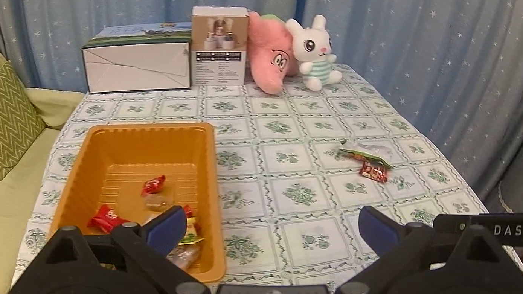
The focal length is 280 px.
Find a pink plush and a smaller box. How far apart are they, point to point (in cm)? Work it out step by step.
Pink plush: at (271, 56), depth: about 68.3 cm
Smaller box: at (218, 47), depth: about 63.8 cm
Offset in the image plane: about 12.5 cm
Depth offset = 68.3 - 63.8 = 4.5 cm
Distance = sqrt(offset in the image plane^2 + depth offset^2) = sqrt(12.5^2 + 4.5^2) = 13.3 cm
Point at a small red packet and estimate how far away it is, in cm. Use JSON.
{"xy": [105, 219], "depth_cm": 31.3}
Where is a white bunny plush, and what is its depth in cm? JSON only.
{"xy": [310, 43], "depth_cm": 66.1}
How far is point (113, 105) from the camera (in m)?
0.57
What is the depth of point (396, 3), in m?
0.83
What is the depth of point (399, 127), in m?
0.63
